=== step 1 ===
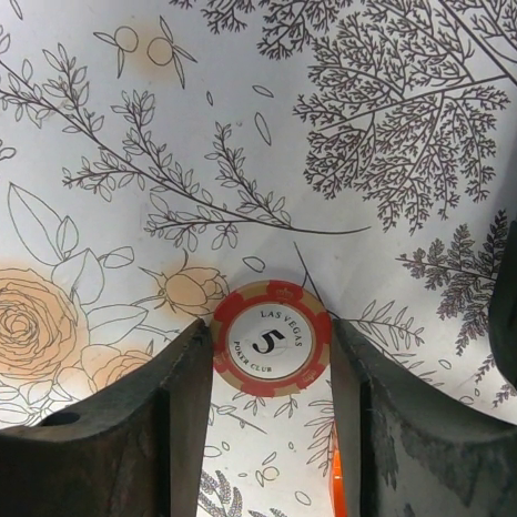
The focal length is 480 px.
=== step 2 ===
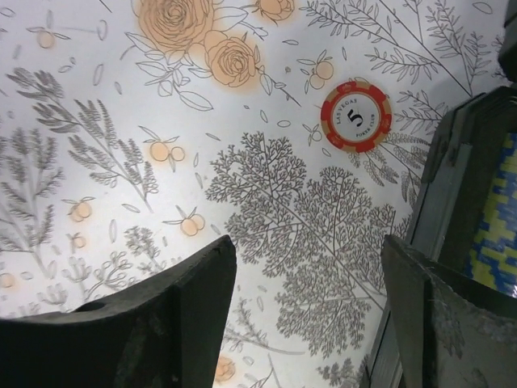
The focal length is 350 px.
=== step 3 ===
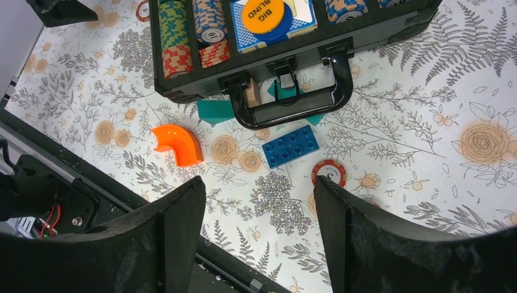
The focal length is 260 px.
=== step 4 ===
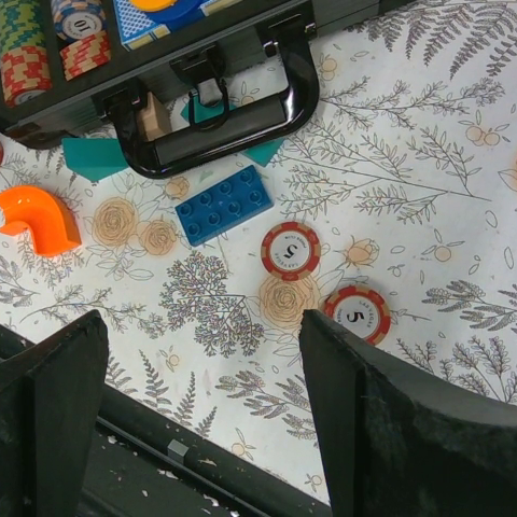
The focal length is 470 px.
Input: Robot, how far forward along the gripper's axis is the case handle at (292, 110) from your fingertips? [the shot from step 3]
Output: Approximately 140 millimetres.
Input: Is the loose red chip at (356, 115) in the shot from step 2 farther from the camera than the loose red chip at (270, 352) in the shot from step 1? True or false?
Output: True.
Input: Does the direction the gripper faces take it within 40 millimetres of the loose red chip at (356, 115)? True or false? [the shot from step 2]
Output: True.
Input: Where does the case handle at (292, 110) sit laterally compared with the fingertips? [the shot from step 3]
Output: 36 millimetres to the right.
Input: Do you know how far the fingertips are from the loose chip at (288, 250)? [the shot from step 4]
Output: Approximately 173 millimetres.
